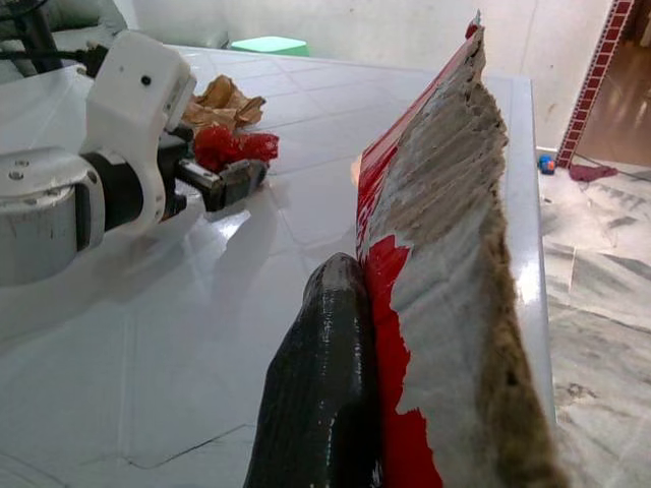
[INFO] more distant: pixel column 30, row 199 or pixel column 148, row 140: pixel column 148, row 140
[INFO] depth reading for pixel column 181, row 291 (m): 0.26
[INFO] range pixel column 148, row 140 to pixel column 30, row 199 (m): 0.07
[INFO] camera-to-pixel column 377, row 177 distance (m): 0.11
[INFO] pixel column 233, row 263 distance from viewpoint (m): 0.28
